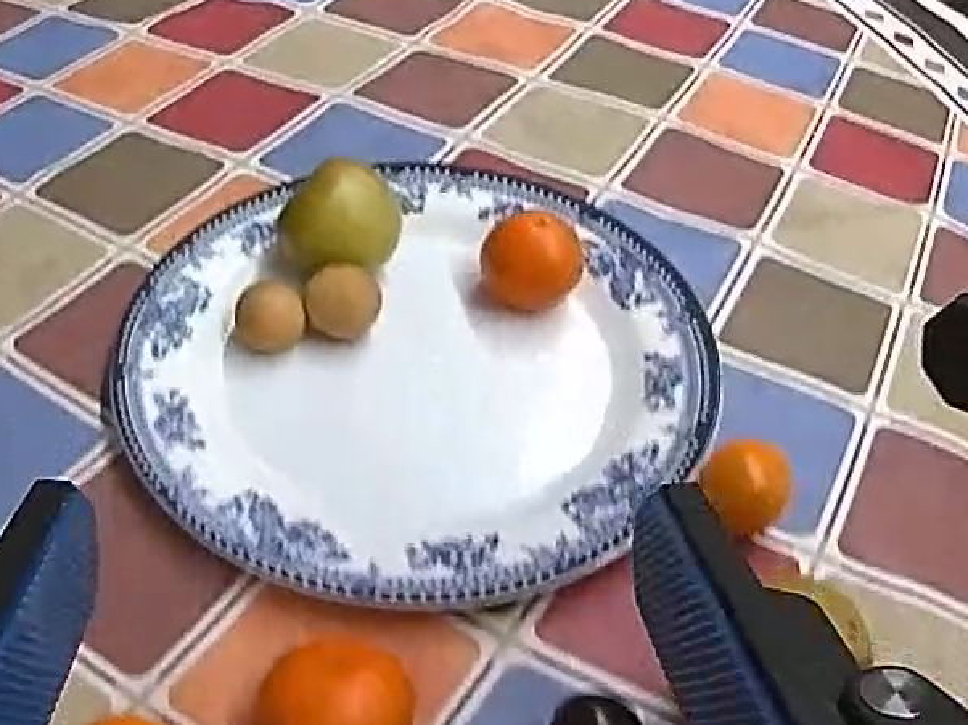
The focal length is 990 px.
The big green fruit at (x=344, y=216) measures 0.047 meters across.
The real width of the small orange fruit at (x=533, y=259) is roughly 0.039 meters.
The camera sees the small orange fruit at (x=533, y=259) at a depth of 0.373 meters.
